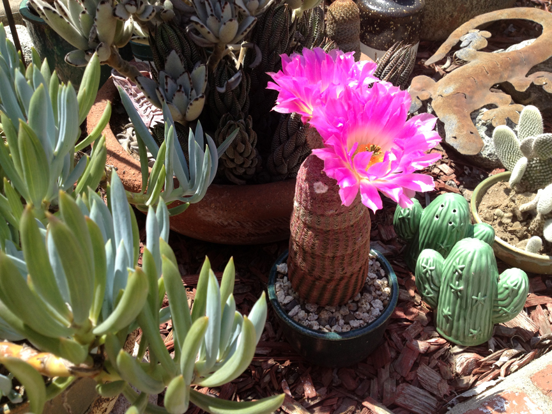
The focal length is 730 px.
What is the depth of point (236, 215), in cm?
65.8
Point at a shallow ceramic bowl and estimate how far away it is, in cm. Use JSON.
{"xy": [335, 341], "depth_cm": 59.0}
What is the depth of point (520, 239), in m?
0.724
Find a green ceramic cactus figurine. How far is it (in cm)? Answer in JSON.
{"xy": [469, 291], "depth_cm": 61.5}
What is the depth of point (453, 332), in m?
0.649
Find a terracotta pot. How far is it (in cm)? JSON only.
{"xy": [216, 203], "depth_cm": 65.5}
